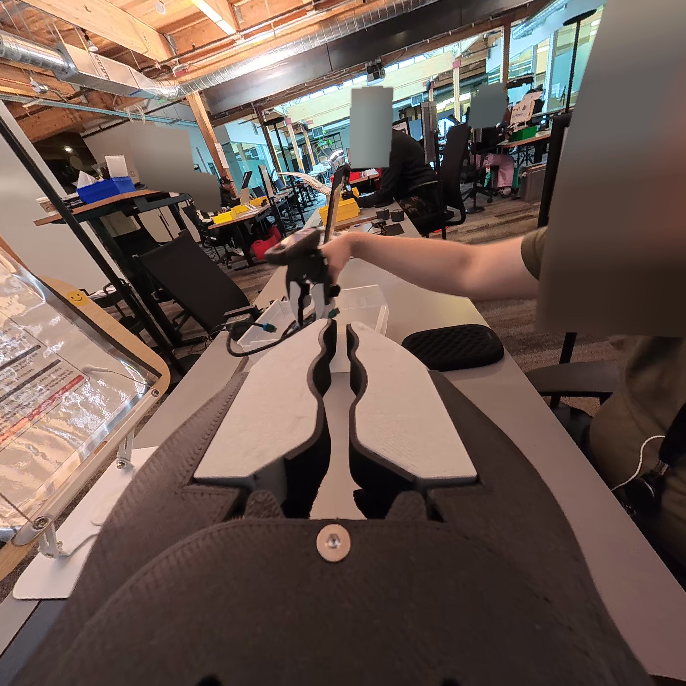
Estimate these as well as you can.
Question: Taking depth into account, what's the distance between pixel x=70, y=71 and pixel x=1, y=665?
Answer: about 5.344 meters

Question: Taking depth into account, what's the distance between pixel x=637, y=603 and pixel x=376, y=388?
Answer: about 0.349 meters

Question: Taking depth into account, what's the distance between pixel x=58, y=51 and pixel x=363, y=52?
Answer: about 4.245 meters

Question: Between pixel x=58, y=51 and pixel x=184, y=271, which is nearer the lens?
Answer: pixel x=184, y=271

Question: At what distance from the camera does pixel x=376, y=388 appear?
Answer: about 0.088 meters

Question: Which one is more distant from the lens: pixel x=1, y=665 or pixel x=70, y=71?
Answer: pixel x=70, y=71

